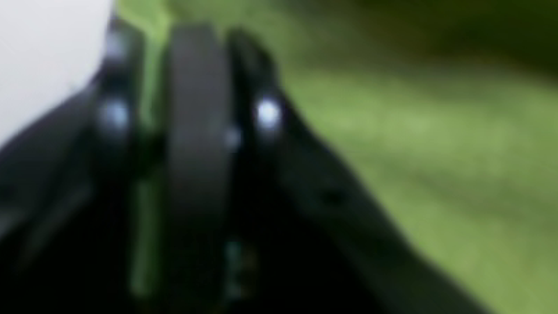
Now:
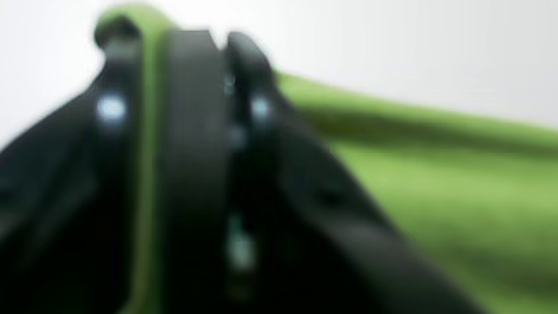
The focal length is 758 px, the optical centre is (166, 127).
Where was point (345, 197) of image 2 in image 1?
on the gripper
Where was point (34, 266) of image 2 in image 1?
on the gripper
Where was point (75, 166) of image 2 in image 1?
on the gripper
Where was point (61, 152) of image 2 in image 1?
on the gripper
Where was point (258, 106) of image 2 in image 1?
on the gripper
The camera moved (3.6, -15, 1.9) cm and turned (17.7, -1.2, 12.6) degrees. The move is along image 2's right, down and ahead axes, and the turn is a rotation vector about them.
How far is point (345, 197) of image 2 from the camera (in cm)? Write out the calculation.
Match in image 1: it moves with the camera, so can't triangulate
Estimated depth ≈ 9.0 cm
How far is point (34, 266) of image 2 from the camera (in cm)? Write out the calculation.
Match in image 1: it moves with the camera, so can't triangulate
Estimated depth ≈ 8.1 cm
